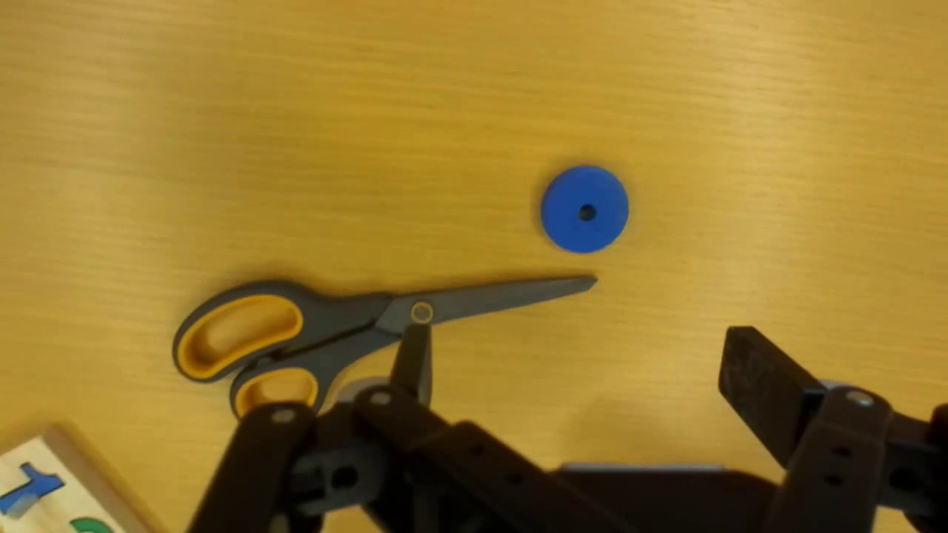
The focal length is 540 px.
89mm of clearance, enough for the blue disc? Format: JSON
Answer: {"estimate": true}
Can you measure the wooden numbered peg board located at [61, 498] to the blue disc located at [583, 209]? In mm, please. Format: JSON
Answer: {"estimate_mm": 293}
